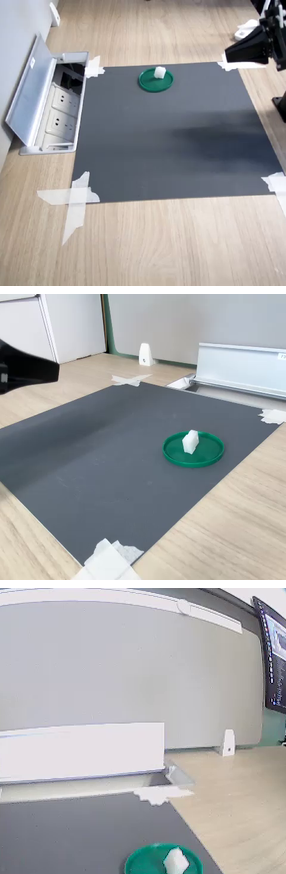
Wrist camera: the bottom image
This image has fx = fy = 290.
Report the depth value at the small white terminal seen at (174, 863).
0.245 metres.
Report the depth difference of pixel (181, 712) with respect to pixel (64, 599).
0.145 metres.
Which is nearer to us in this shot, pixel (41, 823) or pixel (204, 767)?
Pixel (41, 823).
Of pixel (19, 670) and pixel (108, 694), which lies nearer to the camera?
Pixel (19, 670).
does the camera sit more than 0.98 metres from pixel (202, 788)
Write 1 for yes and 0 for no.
0
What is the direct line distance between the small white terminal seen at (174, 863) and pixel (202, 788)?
0.226 metres.
